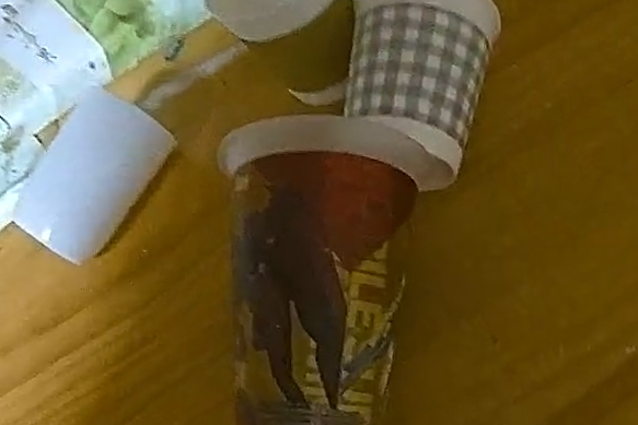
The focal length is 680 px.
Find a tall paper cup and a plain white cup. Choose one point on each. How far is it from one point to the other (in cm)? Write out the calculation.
Tall paper cup: pixel (323, 195), depth ≈ 24.3 cm
Plain white cup: pixel (104, 155), depth ≈ 34.8 cm
Offset in the image plane ≈ 12.3 cm
Depth offset = 34.8 - 24.3 = 10.5 cm
Total distance = √(offset in the image plane² + depth offset²) = √(12.3² + 10.5²) = 16.2 cm
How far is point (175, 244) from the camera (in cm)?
36.3
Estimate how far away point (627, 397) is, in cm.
24.2
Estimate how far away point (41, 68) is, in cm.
45.9
